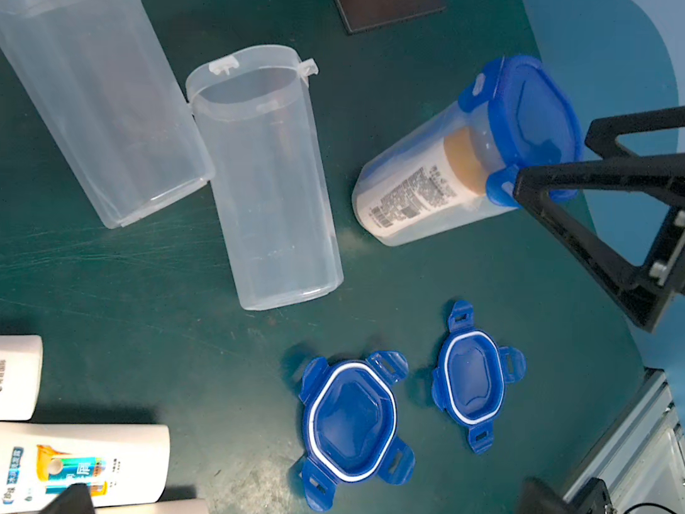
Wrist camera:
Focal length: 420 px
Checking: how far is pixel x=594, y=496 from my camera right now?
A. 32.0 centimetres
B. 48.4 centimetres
B
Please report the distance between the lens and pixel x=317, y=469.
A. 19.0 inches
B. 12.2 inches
B
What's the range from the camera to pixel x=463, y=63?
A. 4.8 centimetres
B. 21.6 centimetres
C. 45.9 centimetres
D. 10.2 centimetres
C
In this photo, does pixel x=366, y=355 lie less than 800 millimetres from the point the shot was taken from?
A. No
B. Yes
B
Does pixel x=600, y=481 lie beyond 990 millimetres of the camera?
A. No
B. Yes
A
